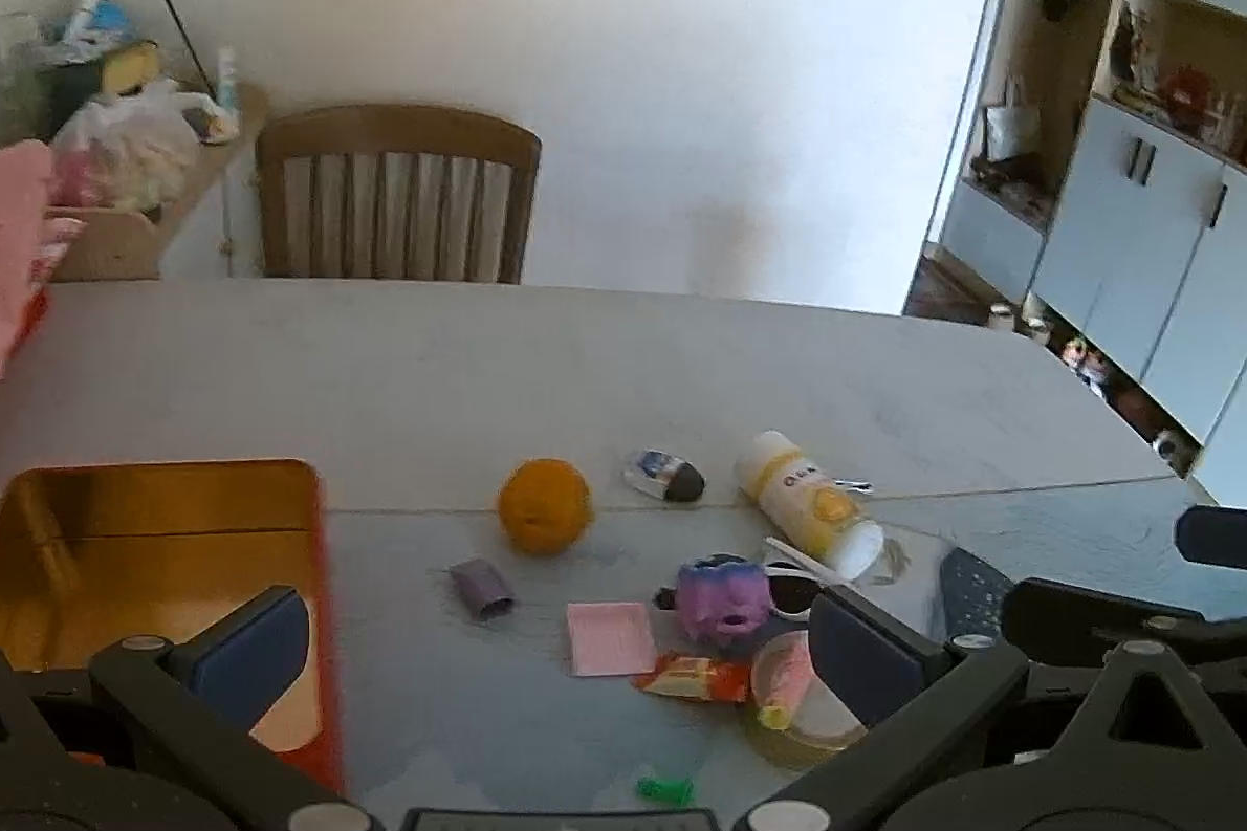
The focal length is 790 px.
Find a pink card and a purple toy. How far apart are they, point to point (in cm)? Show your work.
Pink card: pixel (611, 635), depth ≈ 39.6 cm
Purple toy: pixel (722, 603), depth ≈ 38.3 cm
Gap across the image ≈ 5.9 cm
Depth gap = 39.6 - 38.3 = 1.3 cm
Total distance = √(gap across the image² + depth gap²) = √(5.9² + 1.3²) = 6.0 cm
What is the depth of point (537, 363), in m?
0.625
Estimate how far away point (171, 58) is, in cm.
101.5
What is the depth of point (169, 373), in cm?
55.6
